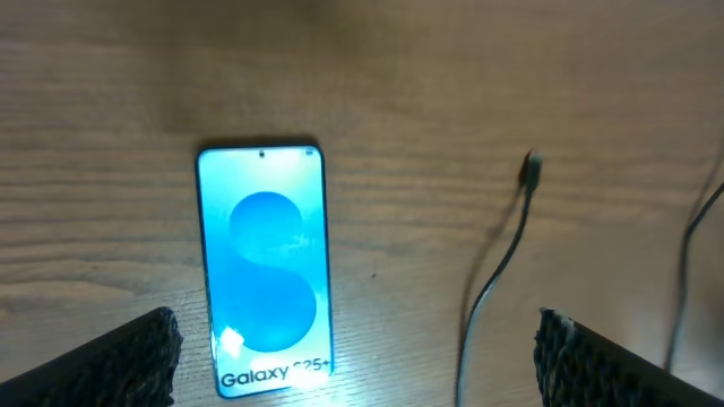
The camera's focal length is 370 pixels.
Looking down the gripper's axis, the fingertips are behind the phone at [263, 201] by 12.8 cm.
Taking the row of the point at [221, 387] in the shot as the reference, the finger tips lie above it.
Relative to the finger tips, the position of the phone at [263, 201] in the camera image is higher.
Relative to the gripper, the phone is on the left.
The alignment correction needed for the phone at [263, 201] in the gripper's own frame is 6.1 cm left and 2.4 cm down.
